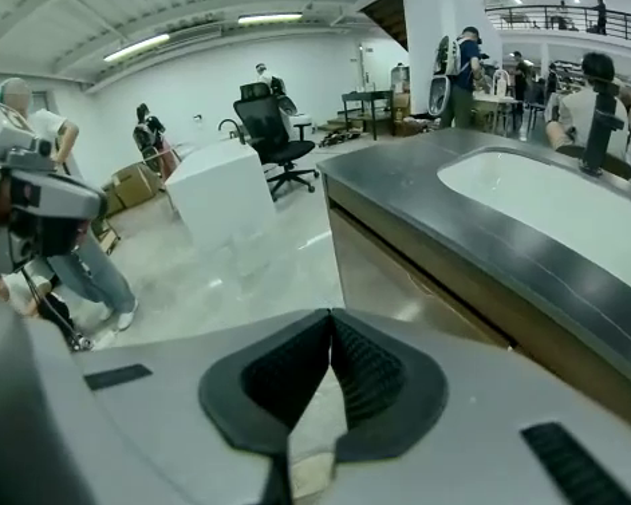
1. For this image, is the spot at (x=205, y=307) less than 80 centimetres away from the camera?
no
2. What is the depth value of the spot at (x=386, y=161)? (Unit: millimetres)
around 325 millimetres
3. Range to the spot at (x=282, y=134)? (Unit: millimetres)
around 1949 millimetres
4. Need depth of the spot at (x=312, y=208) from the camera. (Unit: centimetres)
around 173.1 centimetres
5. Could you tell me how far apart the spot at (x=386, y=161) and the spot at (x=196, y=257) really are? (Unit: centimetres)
around 160.4 centimetres
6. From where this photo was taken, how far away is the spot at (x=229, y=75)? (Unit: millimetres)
around 3091 millimetres
